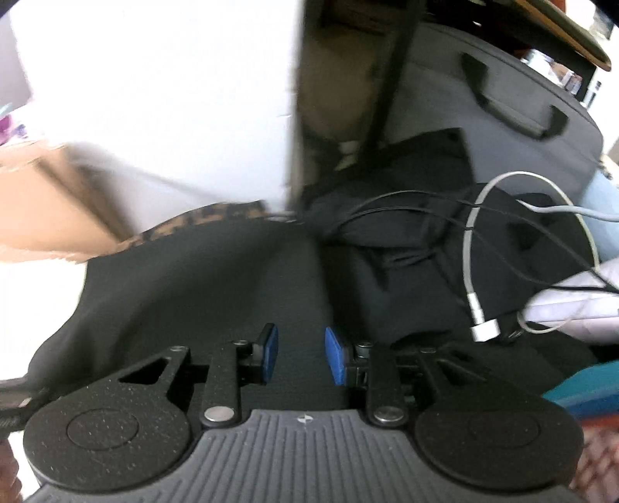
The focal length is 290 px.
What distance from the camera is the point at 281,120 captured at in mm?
154

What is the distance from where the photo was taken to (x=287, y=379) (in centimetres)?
17.1

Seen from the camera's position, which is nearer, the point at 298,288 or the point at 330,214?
the point at 298,288

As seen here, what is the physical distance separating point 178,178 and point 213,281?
86mm

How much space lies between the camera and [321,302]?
0.21m

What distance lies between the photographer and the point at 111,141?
0.16m

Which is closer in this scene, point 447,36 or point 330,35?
point 447,36

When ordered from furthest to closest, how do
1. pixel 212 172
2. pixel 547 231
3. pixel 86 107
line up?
1. pixel 547 231
2. pixel 212 172
3. pixel 86 107

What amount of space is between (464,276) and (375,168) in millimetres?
161

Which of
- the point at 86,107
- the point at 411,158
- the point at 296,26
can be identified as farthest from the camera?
the point at 411,158

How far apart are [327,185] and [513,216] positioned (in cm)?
20.8

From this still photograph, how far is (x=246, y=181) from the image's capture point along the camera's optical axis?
206 millimetres

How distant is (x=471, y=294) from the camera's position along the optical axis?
238 mm

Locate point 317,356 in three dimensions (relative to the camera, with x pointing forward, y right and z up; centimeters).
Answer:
(18.4, 0.6, -6.1)

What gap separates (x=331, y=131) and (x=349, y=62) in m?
0.12

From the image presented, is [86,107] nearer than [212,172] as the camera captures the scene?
Yes

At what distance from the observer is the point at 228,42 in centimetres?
10.6

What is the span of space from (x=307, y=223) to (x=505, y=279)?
0.20 meters

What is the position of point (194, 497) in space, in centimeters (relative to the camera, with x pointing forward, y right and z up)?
(3.3, -1.9, -3.8)

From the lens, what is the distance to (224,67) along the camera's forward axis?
0.12 metres

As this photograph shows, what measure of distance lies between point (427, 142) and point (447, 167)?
52 millimetres

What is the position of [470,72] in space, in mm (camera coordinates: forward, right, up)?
(243, 191, 226)

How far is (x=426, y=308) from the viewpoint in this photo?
9.17 inches
